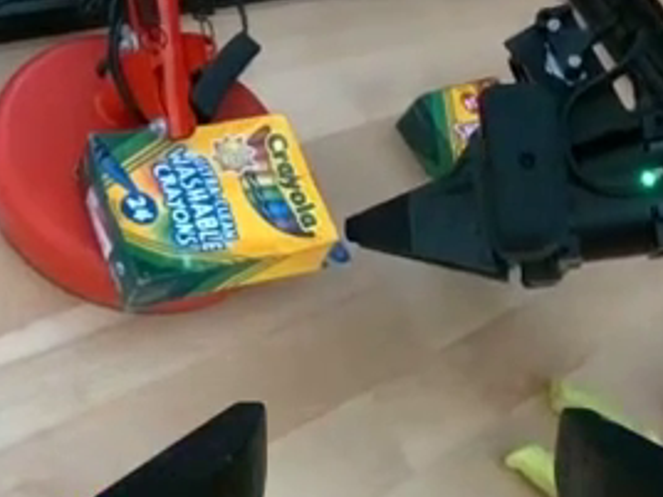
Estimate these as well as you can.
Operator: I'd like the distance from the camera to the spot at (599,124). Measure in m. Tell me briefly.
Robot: The spot at (599,124) sits 0.343 m from the camera.
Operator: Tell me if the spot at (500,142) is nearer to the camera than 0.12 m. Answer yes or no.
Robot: no
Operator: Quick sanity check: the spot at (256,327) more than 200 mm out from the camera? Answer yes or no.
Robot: yes
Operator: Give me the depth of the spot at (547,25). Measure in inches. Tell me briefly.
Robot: The camera is separated from the spot at (547,25) by 13.7 in.
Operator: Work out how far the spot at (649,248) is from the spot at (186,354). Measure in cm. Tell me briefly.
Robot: The 3D distance between the spot at (649,248) and the spot at (186,354) comes to 21.2 cm.
